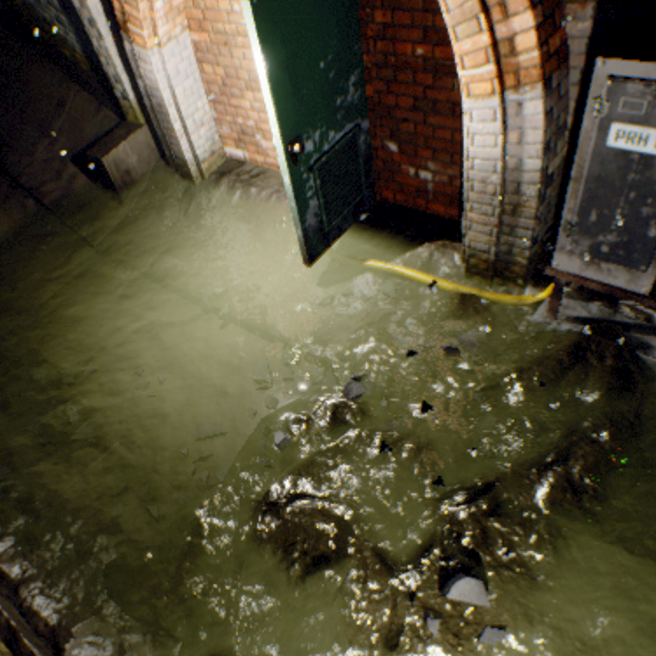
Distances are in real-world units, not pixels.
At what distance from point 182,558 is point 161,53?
4594 millimetres

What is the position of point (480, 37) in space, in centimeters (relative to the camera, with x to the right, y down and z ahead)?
(81, -158, 360)

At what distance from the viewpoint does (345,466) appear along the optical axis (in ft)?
12.5

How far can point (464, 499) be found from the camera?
3.49 meters

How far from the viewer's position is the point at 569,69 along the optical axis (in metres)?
3.79

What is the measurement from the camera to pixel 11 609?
10.6ft

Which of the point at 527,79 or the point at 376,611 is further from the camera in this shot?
the point at 527,79

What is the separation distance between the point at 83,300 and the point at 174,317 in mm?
1292

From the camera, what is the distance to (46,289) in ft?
21.0

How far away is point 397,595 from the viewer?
3014 mm

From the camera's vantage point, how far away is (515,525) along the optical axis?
10.9ft

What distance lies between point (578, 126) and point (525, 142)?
0.35 metres

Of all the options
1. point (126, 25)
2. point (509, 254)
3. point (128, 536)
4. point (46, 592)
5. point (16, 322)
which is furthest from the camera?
point (16, 322)

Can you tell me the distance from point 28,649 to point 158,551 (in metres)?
1.06

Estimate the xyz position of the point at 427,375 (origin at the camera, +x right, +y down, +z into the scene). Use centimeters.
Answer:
(74, 40, 447)

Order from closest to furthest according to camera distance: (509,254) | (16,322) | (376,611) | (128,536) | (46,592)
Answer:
1. (376,611)
2. (46,592)
3. (128,536)
4. (509,254)
5. (16,322)

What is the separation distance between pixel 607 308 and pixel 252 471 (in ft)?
9.23

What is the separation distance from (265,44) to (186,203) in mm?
2962

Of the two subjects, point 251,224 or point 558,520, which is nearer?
point 558,520

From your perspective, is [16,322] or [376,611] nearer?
[376,611]

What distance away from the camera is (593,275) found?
3.90 meters

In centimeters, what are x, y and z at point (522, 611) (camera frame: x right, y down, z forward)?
(107, 159, 307)

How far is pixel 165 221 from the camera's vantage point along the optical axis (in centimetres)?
660
